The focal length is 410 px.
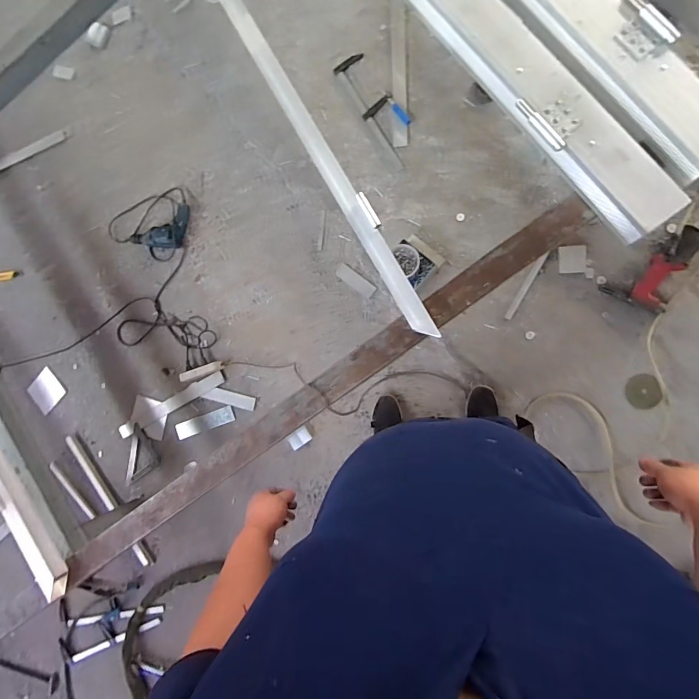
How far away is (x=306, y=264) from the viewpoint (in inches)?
61.02

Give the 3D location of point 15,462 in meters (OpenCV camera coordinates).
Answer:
(-1.062, 0.358, 1.299)

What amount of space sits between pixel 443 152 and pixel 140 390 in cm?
145.5

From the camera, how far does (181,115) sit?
5.483 ft

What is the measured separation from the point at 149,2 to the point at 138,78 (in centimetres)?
33.6

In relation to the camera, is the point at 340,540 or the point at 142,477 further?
the point at 142,477

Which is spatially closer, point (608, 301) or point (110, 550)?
point (110, 550)

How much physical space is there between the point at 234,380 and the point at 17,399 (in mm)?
908

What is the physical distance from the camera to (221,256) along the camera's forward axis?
161.1 centimetres

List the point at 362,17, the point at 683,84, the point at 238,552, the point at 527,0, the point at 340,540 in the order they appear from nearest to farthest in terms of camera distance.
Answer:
the point at 340,540 < the point at 238,552 < the point at 683,84 < the point at 527,0 < the point at 362,17

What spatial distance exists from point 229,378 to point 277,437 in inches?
22.31

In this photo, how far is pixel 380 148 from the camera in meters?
1.520

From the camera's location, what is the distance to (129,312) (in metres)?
1.670

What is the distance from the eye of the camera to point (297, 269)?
61.04 inches

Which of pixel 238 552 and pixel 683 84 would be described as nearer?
pixel 238 552

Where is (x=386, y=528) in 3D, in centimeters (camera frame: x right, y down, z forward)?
(3.0, 14.3, 32.7)

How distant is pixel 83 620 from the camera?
1623 mm

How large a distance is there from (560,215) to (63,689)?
7.924 feet

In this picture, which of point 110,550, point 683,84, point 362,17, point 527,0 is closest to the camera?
point 683,84

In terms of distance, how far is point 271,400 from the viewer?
154.5cm

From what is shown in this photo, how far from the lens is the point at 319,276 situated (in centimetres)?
154.1

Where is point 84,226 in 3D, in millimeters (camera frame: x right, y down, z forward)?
(-1114, -515, 1719)

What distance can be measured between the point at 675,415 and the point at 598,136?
3.100ft
